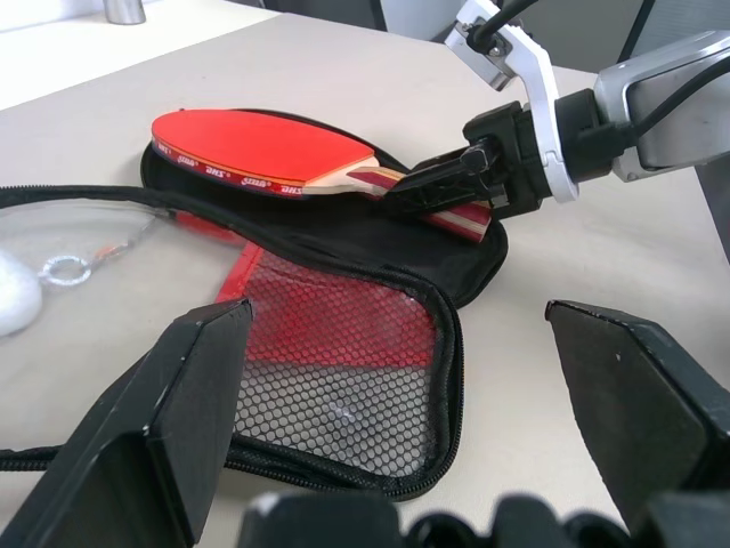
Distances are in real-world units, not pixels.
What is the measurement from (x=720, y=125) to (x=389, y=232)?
0.175 m

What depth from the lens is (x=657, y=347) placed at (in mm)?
70

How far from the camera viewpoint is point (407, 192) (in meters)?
0.285

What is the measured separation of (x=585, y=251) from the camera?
298mm

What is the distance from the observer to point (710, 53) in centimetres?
19.4

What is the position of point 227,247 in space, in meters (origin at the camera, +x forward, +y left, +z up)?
(0.275, 0.081, 0.019)

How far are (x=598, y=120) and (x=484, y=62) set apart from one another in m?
0.068

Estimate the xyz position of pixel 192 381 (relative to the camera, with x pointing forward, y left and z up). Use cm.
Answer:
(6.8, 2.5, -1.5)

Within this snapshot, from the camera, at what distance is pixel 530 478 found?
0.185 metres

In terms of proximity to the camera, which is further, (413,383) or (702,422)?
(413,383)

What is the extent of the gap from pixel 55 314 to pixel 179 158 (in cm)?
12.3

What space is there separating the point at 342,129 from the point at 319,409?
0.279 m

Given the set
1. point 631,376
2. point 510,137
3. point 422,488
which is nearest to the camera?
point 631,376

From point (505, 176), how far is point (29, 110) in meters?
0.407

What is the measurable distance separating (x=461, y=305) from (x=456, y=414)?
7.4cm

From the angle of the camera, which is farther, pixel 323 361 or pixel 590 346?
pixel 323 361

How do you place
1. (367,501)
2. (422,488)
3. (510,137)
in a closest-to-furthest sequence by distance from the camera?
(367,501)
(422,488)
(510,137)

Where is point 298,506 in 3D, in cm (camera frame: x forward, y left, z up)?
(4.6, 0.6, -2.3)

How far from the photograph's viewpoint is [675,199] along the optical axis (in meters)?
0.358

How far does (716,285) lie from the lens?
0.924 ft

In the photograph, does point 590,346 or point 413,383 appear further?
point 413,383

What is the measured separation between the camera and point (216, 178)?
289mm

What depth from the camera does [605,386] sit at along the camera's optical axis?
0.262ft
